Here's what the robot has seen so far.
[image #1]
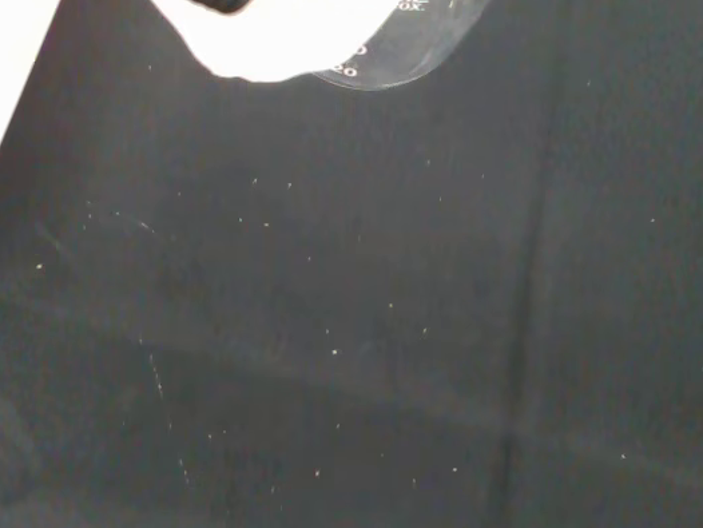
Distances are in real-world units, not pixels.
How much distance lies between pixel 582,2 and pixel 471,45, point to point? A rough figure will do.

It's about 8 cm.

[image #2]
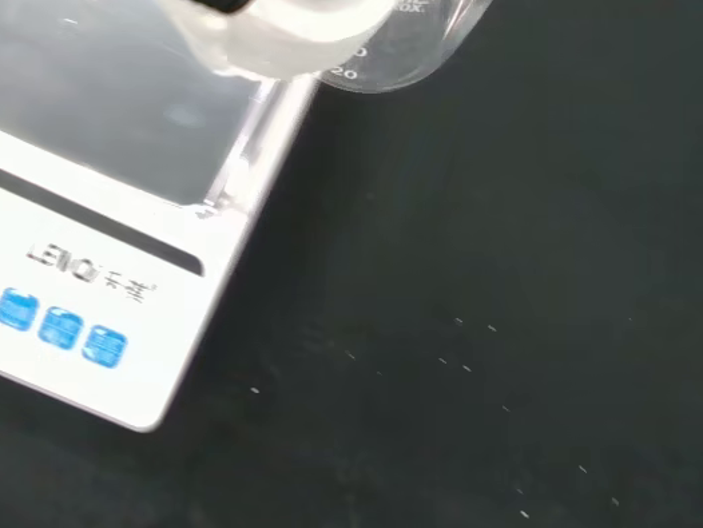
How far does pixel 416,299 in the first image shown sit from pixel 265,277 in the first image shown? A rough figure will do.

It comes to 7 cm.

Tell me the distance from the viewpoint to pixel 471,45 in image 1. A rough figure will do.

It's about 43 cm away.

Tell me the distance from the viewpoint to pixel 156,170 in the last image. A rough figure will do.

Looks like 28 cm.

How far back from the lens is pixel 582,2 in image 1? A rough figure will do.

The camera is 47 cm from pixel 582,2 in image 1.

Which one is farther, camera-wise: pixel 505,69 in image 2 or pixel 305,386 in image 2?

Pixel 505,69 in image 2, I'd say.

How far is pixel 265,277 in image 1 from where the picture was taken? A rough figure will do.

Approximately 37 cm.

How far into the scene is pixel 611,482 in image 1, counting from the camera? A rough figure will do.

39 cm from the camera.

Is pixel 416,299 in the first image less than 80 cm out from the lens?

Yes.

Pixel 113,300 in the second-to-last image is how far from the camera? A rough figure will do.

34 cm, roughly.

